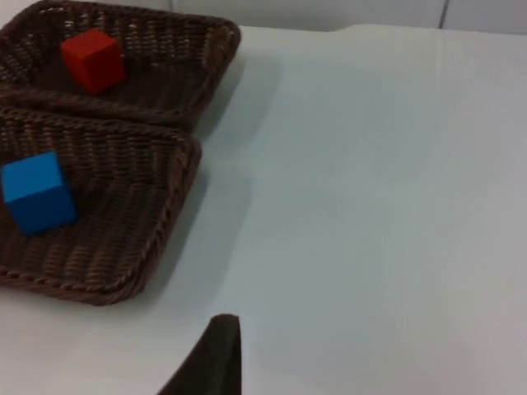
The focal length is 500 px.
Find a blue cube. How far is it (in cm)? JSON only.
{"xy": [37, 195], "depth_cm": 45.4}
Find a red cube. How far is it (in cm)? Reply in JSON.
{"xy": [92, 58], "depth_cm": 57.9}
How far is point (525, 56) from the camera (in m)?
0.662
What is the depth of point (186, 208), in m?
0.517
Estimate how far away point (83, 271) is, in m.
0.455
